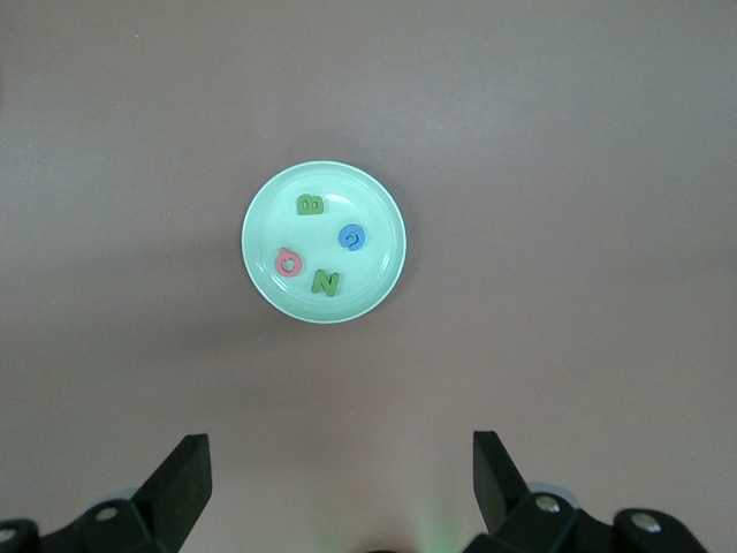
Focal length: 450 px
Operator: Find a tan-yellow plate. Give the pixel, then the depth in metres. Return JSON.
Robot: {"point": null, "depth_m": null}
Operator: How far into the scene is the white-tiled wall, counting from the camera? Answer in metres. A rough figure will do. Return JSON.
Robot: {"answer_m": null}
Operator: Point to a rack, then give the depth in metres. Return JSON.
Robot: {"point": null, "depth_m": null}
